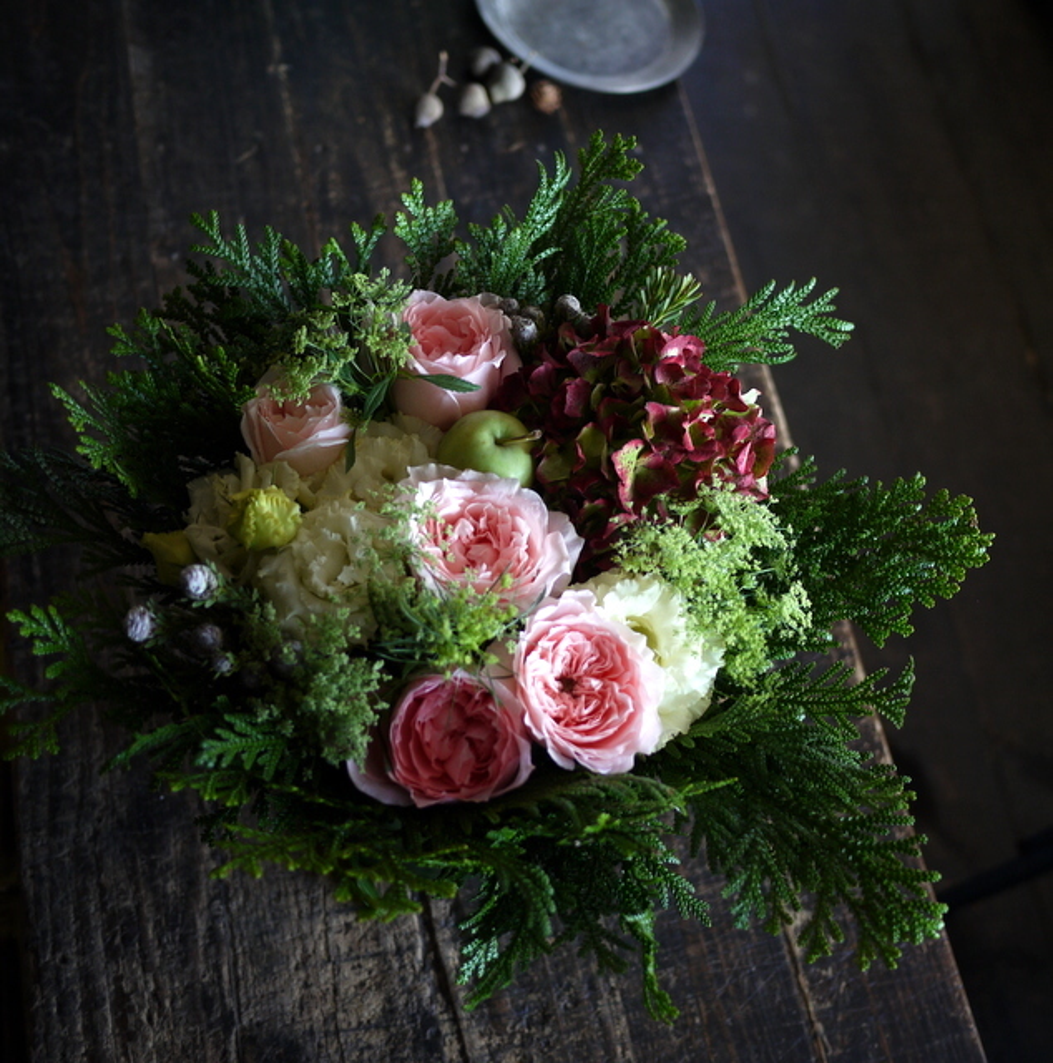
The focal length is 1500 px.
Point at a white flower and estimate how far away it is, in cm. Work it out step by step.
Location: (665, 643)
Opposite edges: (615, 568), (703, 711)
Size in the image = sqrt((703 - 615)^2 + (711 - 568)^2) = 168 px
Physical size ≈ 7.5 cm
Distance = focal length * physical size / size in the image = 1500 * 7.5 / 168 = 67.0 cm
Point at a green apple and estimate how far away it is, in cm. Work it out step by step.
Location: (490, 445)
Opposite edges: (442, 437), (530, 454)
Size in the image = sqrt((530 - 442)^2 + (454 - 437)^2) = 90 px
Physical size ≈ 4.0 cm
Distance = focal length * physical size / size in the image = 1500 * 4.0 / 90 = 66.7 cm
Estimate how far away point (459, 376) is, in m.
0.68
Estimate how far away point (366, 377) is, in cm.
70.3
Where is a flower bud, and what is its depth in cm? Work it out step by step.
Location: (263, 519)
Opposite edges: (230, 519), (299, 519)
Size in the image = 299 - 230 = 69 px
Physical size ≈ 3.0 cm
Distance = focal length * physical size / size in the image = 1500 * 3.0 / 69 = 65.2 cm
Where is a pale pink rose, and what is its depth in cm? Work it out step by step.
Location: (449, 744)
Opposite edges: (351, 778), (522, 718)
Size in the image = sqrt((522 - 351)^2 + (778 - 718)^2) = 181 px
Physical size ≈ 7.9 cm
Distance = focal length * physical size / size in the image = 1500 * 7.9 / 181 = 65.5 cm
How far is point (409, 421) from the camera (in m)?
0.71
